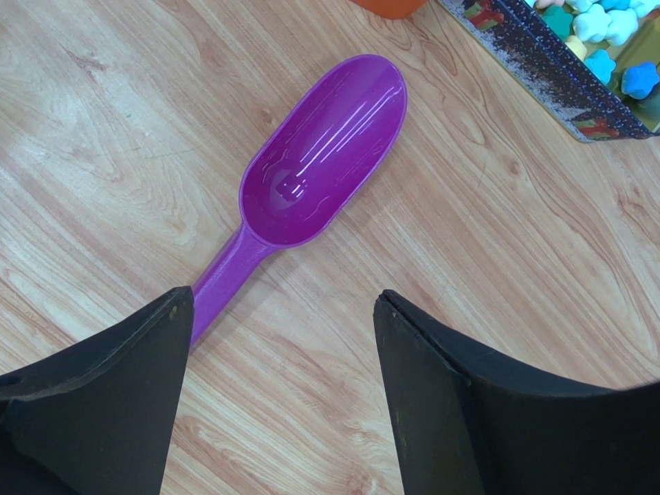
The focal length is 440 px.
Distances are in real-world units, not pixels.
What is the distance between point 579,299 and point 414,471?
1.038ft

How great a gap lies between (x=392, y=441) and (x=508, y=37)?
294 millimetres

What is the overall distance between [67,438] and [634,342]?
0.44 meters

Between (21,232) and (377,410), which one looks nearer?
(21,232)

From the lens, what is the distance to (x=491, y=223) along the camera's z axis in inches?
13.30

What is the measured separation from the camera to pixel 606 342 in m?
0.38

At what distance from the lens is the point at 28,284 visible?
0.26 metres

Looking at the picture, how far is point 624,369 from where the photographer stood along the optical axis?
393mm

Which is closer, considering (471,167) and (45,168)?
(45,168)

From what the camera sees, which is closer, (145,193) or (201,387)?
(145,193)

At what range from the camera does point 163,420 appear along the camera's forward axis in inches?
4.37

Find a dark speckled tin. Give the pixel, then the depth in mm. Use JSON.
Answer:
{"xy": [530, 67], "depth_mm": 301}

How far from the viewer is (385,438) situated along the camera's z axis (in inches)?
13.62

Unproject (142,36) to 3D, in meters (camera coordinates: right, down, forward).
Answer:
(-0.113, -0.128, 0.256)

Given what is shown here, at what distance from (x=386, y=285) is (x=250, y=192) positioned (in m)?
0.13

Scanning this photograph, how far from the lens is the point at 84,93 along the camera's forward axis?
25.3cm

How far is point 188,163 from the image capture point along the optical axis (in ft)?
0.90

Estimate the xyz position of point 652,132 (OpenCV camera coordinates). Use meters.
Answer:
(0.198, -0.071, 0.294)
